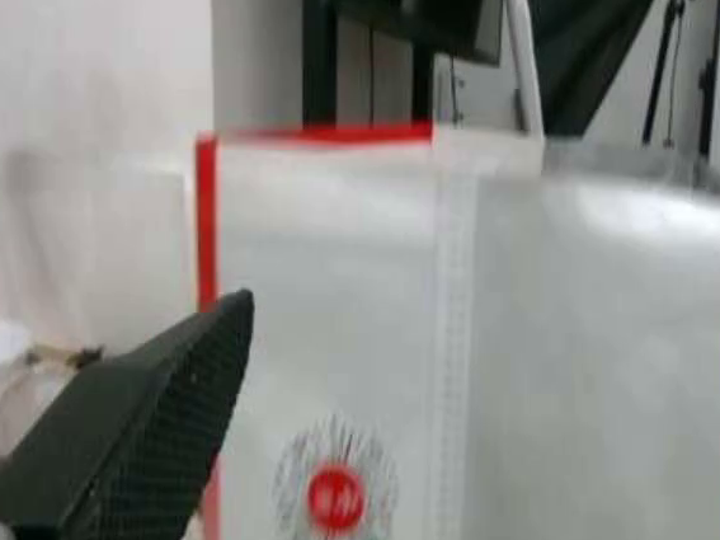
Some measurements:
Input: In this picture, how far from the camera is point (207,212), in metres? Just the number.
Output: 0.22
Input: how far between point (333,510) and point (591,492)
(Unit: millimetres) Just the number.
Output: 93
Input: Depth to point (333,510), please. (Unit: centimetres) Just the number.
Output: 23
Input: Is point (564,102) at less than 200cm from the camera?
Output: yes
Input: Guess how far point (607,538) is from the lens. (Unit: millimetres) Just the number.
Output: 185
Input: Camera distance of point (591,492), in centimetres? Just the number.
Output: 19
